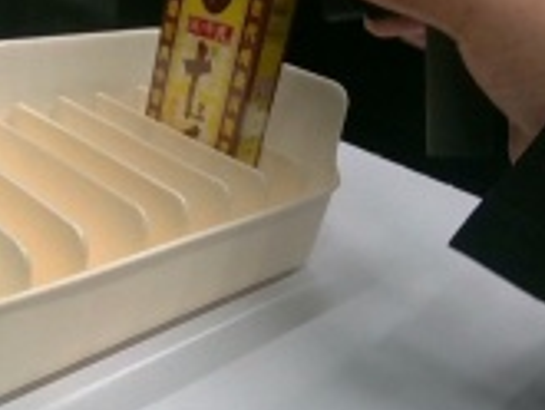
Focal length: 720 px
sensor-to-yellow-red box distance: 0.33 meters
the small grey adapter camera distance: not in frame
the spot at pixel (497,345) z distance from camera: 0.35 meters
